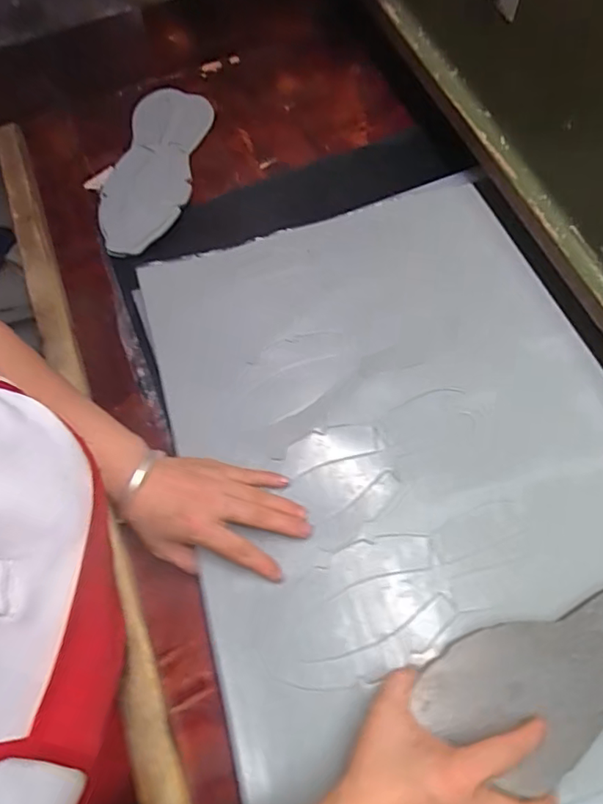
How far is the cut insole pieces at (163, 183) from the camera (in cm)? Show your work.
Edges: (189, 93), (117, 256)
Actual size ≈ 22.0 cm
Apparent size = √((189 - 117)² + (256 - 93)²) = 178 px
Focal length ≈ 550 px
Distance = focal length × actual size / apparent size = 550 × 22.0 / 178 = 68.0 cm
